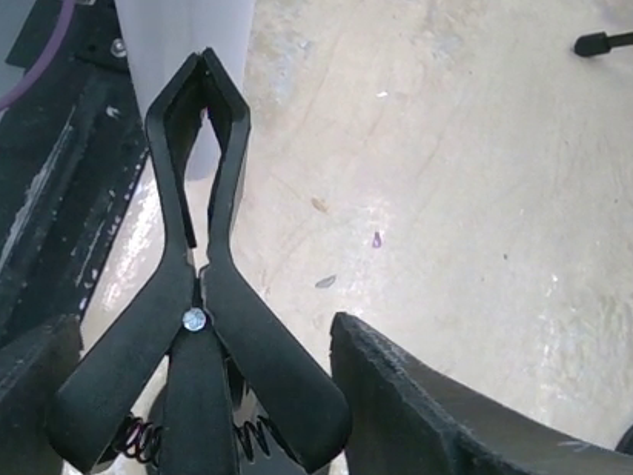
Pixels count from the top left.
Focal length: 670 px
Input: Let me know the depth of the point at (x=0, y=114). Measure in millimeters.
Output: 449 millimeters
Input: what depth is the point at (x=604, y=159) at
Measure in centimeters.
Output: 48.5 centimeters
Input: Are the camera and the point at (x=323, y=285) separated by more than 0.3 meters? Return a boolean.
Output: True
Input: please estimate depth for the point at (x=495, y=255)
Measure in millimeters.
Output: 452 millimeters
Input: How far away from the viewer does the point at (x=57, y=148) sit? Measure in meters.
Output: 0.445 meters
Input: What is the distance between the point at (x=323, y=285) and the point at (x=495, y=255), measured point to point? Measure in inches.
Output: 4.4 inches
